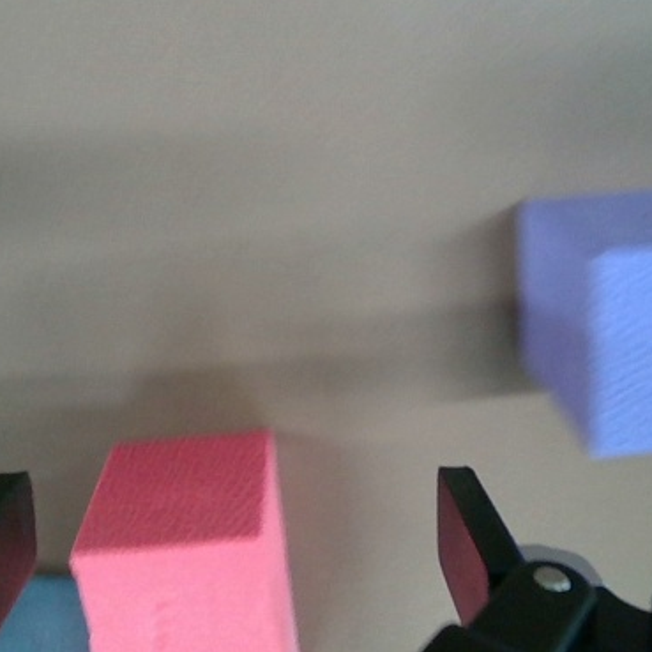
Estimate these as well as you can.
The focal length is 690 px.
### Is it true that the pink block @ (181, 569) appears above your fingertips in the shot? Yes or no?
no

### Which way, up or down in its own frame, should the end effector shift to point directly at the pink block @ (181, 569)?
down

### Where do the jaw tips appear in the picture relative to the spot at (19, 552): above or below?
above

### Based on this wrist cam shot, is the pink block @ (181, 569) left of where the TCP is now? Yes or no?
yes

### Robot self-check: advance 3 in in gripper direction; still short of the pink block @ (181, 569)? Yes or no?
no

